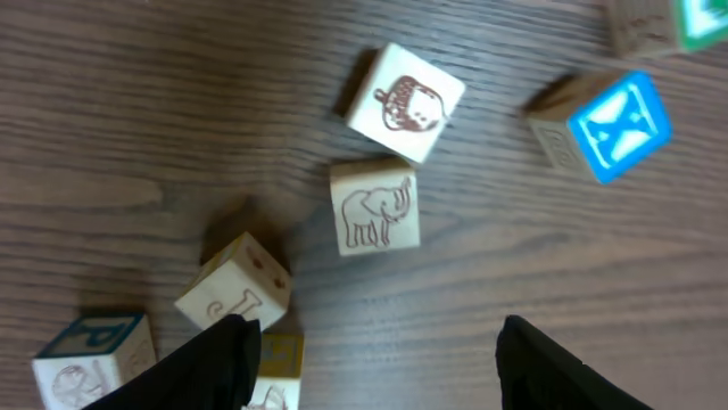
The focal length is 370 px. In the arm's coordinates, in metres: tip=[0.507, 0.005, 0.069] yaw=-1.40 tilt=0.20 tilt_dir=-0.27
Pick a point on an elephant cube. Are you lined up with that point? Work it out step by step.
Elephant cube: pixel (375, 205)
Going straight down, the gripper lands at: (352, 260)
Error right in the image: about 0.008 m
Error up in the image: about 0.022 m
Image right, in the arm's axes = (cos(yaw), sin(yaw)) = (cos(-1.40), sin(-1.40)) = (0.170, -0.985)
Image up, in the arm's axes = (-sin(yaw), cos(yaw)) = (0.985, 0.170)
Move = error right * image right + error up * image up = 0.008 * (0.170, -0.985) + 0.022 * (0.985, 0.170) = (0.023, -0.004) m
Goal = tip + move = (0.507, 0.005) + (0.023, -0.004) = (0.530, 0.001) m
Distance to move = sqrt(0.023^2 + (-0.004)^2) = 0.023 m
Lined up (within 0.02 m)? 0.023 >= 0.02, so no
